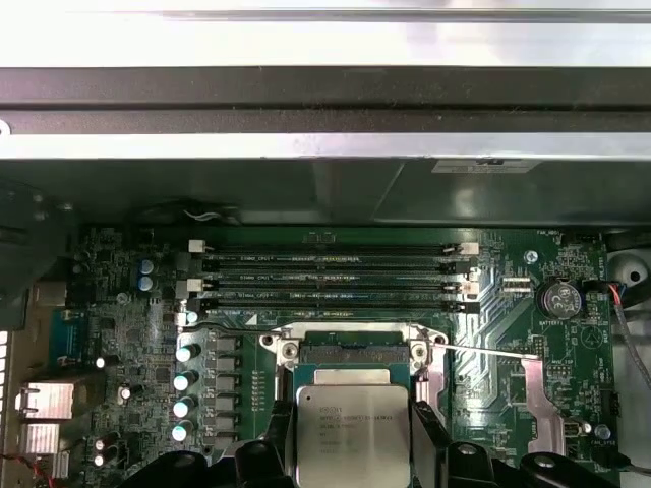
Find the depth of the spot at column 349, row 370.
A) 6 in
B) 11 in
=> A
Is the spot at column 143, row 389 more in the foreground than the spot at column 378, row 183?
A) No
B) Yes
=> A
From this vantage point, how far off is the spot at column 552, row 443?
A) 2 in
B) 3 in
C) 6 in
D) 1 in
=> C
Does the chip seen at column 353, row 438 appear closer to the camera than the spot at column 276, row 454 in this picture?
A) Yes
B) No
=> B
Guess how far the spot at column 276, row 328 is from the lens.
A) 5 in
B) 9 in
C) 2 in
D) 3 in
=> B
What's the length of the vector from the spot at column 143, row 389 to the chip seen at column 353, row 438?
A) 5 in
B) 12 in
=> A
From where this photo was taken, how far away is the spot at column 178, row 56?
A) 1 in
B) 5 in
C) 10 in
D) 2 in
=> C
